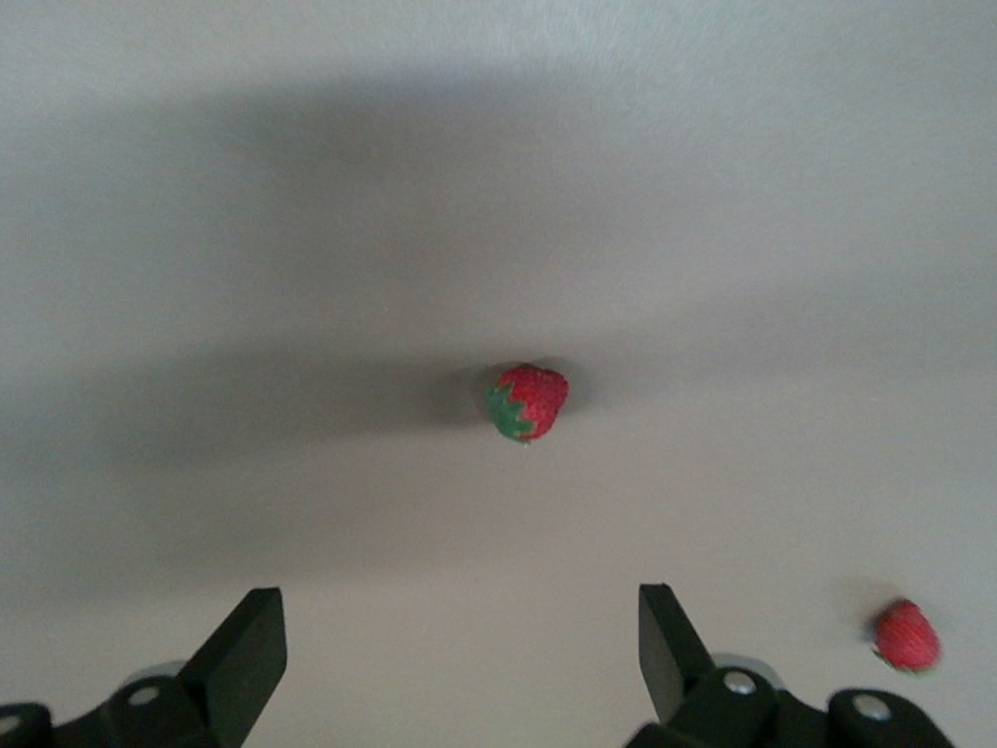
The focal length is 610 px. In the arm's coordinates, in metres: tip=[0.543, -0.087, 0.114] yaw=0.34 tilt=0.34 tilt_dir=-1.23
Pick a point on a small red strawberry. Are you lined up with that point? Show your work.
Small red strawberry: at (527, 396)
Going straight down, the gripper lands at: (475, 385)
Offset right in the picture ≈ 0.023 m
Offset up in the picture ≈ 0.005 m
Picture right, in the arm's axes = (cos(yaw), sin(yaw)) = (cos(0.34), sin(0.34)) = (0.943, 0.333)
Picture up, in the arm's axes = (-sin(yaw), cos(yaw)) = (-0.333, 0.943)
Move = offset right × picture right + offset up × picture up = 0.023 × (0.943, 0.333) + 0.005 × (-0.333, 0.943) = (0.020, 0.012) m
Target = tip + move = (0.543, -0.087) + (0.020, 0.012) = (0.563, -0.075) m
Length of the move = √(0.020² + 0.012²) = 0.023 m
Lined up (within 0.02 m)? 0.023 ≥ 0.02, so no
